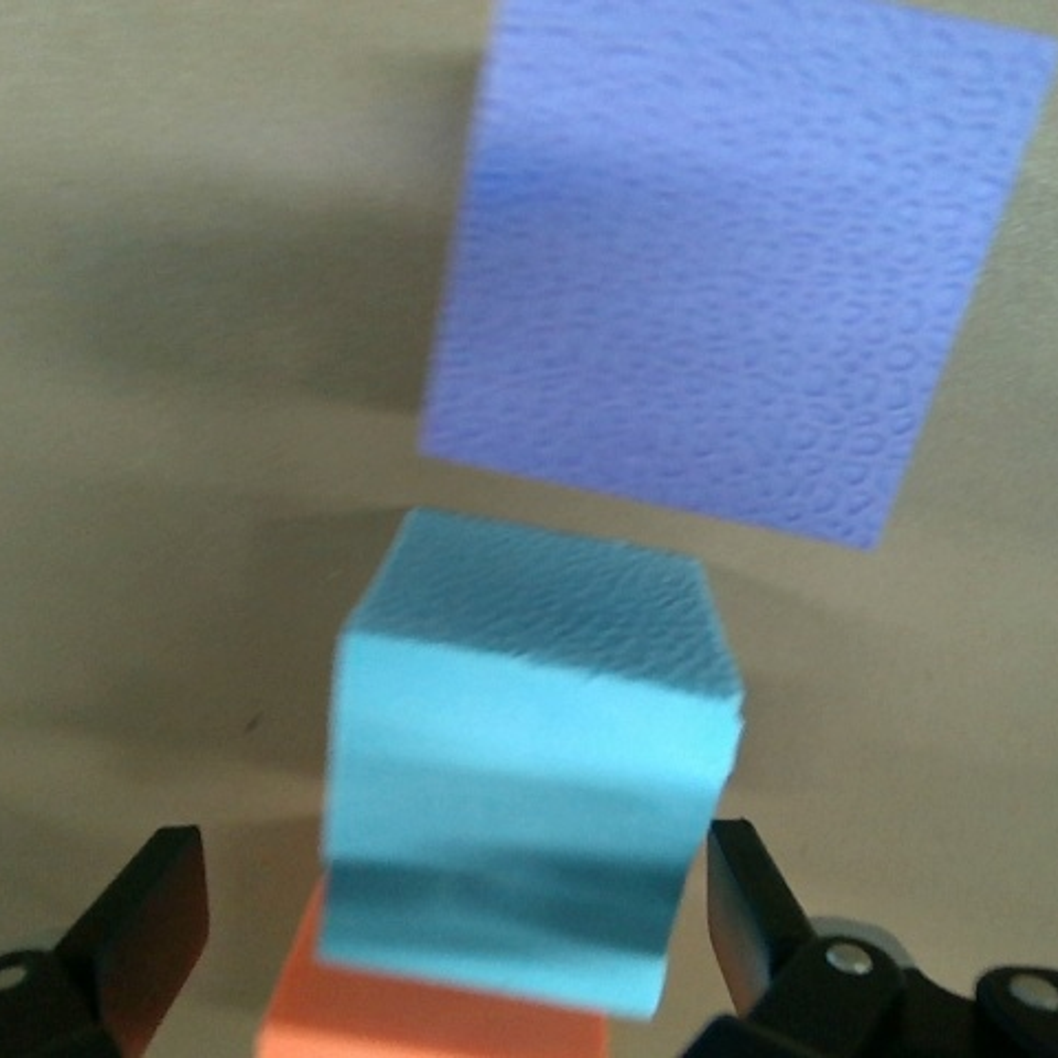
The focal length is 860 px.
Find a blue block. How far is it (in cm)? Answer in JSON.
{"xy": [532, 772], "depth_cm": 12.4}
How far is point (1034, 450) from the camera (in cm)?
16.1
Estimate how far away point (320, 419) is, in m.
0.169
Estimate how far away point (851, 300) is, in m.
0.097
